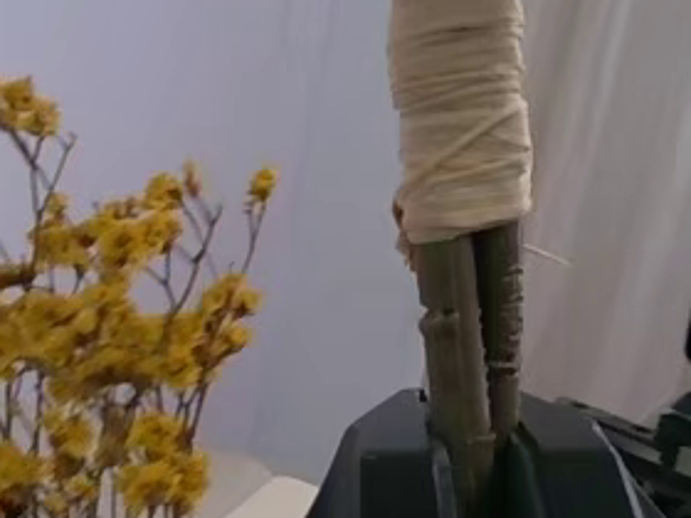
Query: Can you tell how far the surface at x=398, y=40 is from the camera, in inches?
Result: About 3.1 inches.
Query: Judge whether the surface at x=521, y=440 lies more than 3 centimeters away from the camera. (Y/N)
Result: Y.
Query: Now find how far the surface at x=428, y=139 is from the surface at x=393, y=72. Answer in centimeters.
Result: About 0.7 centimeters.
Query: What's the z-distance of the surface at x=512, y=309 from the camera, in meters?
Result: About 0.077 meters.
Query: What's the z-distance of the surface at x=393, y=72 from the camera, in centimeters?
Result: About 7.9 centimeters.
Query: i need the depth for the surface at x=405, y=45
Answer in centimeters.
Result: About 7.8 centimeters.
